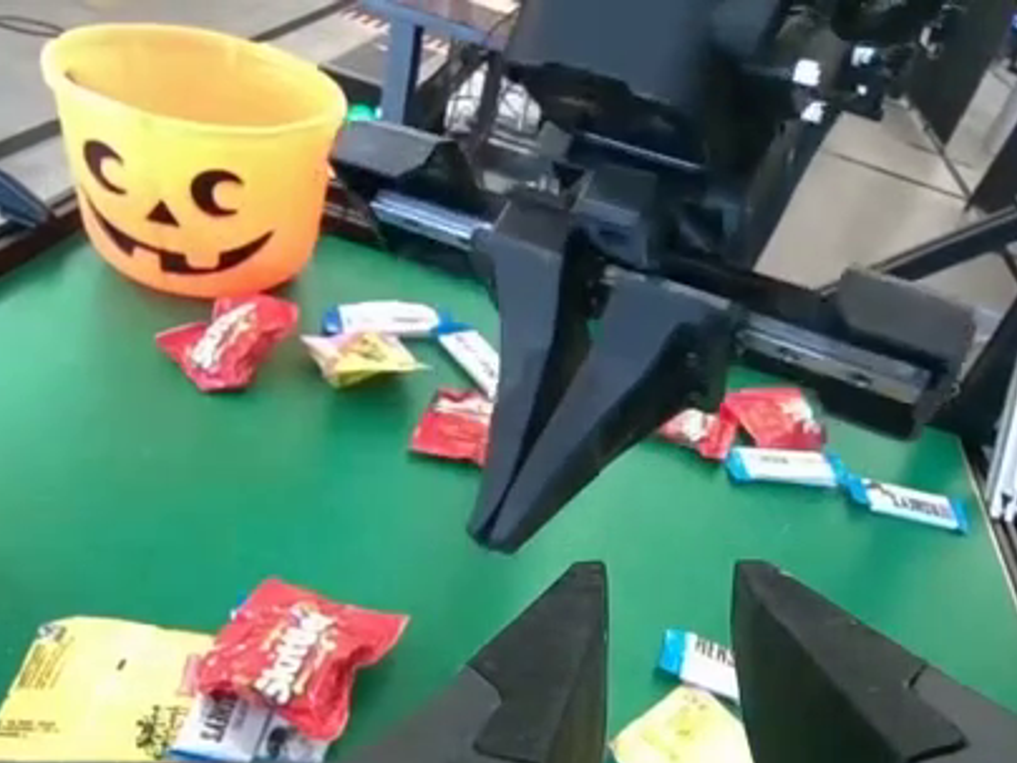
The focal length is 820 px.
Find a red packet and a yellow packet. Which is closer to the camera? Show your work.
Red packet: at (222, 348), depth ≈ 50.3 cm
Yellow packet: at (680, 746), depth ≈ 39.0 cm
Comparison: 39.0 < 50.3
Closer: yellow packet
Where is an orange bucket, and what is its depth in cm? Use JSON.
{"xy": [177, 137], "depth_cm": 47.1}
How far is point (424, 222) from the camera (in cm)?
25.0
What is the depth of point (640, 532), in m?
0.51
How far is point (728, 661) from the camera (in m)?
0.44
